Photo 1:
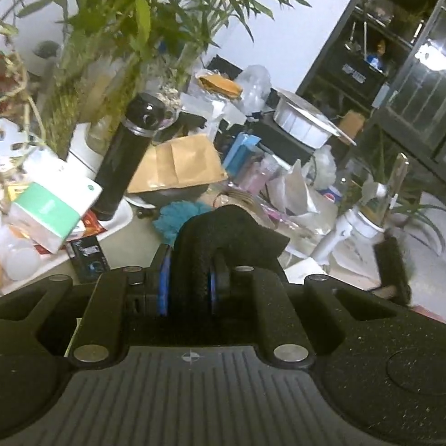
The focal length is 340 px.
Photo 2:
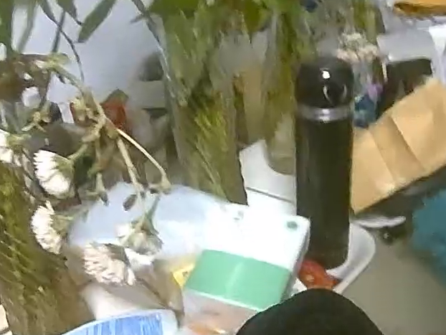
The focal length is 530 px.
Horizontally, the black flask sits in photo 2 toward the right.
